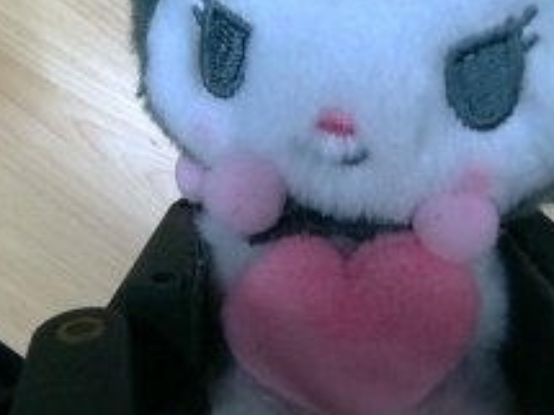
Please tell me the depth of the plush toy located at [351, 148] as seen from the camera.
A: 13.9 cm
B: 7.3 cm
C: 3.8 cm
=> B
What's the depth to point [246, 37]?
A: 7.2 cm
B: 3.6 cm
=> A
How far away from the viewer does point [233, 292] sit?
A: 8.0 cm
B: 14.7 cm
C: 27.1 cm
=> A
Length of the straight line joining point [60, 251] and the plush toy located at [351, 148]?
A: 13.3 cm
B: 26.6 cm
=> B
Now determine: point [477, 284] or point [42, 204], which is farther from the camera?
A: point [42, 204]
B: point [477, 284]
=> A
